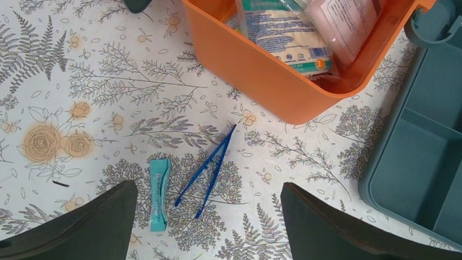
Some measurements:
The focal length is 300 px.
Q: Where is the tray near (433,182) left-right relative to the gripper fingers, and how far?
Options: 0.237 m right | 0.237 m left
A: 0.237 m right
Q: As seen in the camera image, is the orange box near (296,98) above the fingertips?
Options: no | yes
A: yes
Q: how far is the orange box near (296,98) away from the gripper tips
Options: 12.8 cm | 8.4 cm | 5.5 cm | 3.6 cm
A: 12.8 cm
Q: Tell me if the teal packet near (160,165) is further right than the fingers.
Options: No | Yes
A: No
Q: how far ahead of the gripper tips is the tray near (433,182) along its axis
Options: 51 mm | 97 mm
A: 97 mm
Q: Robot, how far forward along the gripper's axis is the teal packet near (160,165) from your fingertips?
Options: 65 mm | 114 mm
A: 114 mm
